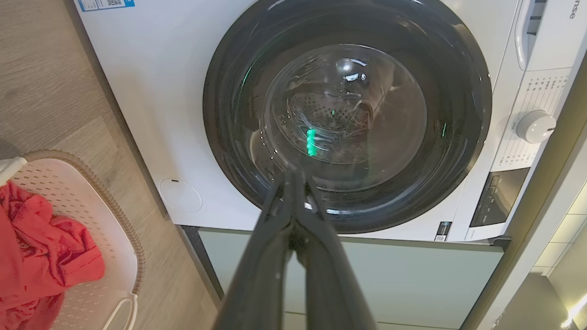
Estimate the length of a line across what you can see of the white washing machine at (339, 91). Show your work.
Real size ≈ 78.8 cm
Endpoints: (113, 91), (566, 91)
Size in the image = 566 - 113 = 453 px
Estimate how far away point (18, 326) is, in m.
0.370
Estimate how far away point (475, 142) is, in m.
0.447
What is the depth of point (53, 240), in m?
0.397
